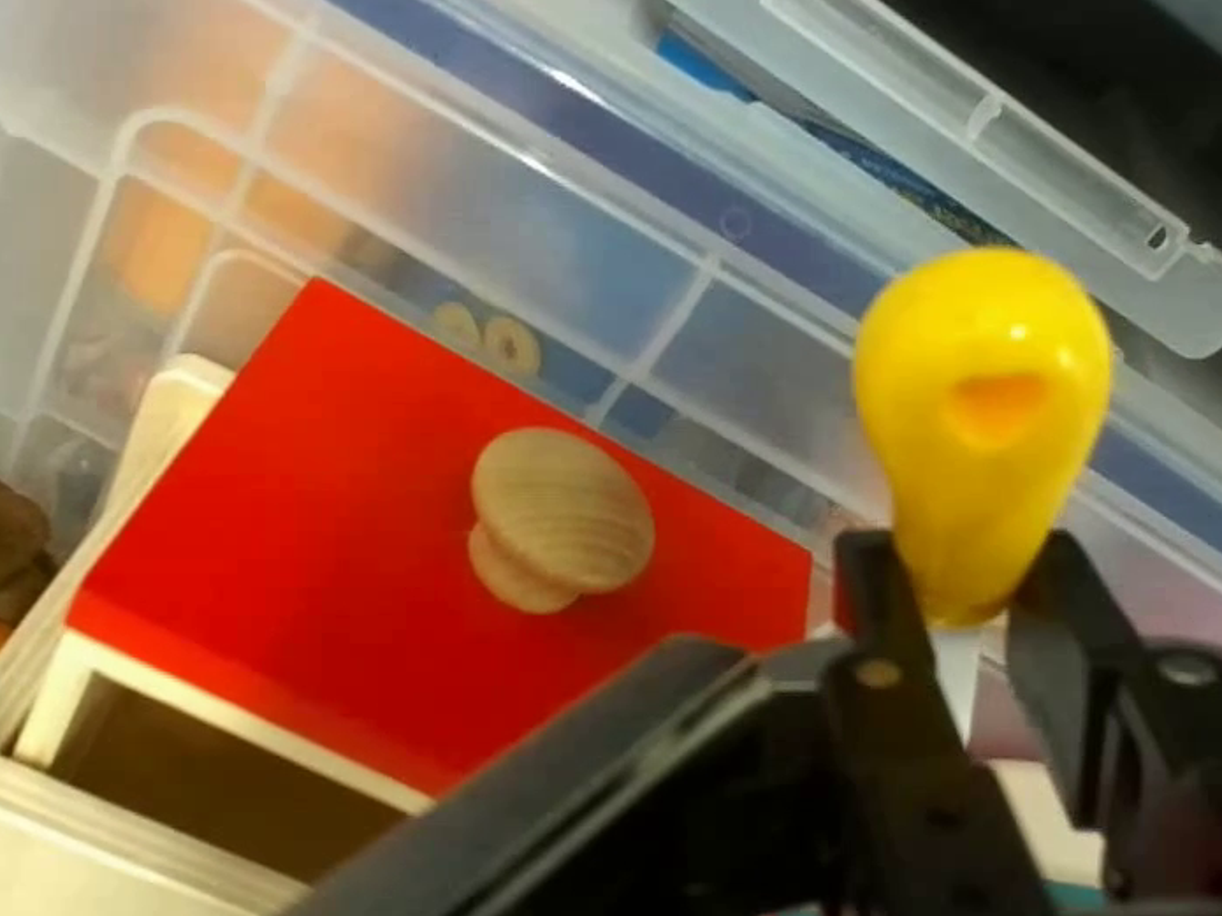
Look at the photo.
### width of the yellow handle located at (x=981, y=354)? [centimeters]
2.7 cm

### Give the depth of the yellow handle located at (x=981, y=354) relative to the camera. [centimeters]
13.9 cm

